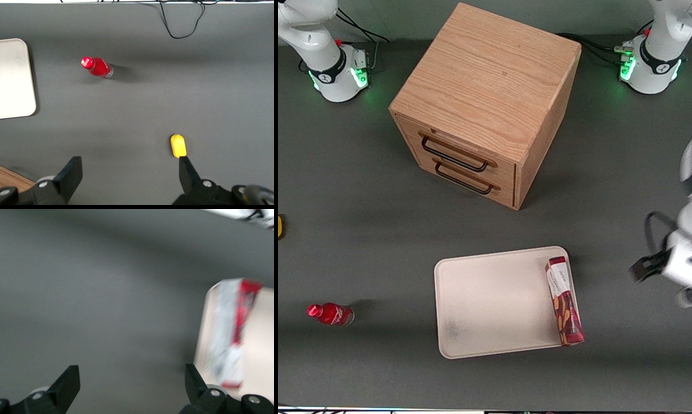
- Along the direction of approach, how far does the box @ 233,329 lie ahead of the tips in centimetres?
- 19.3 cm
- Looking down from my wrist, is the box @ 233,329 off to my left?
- no
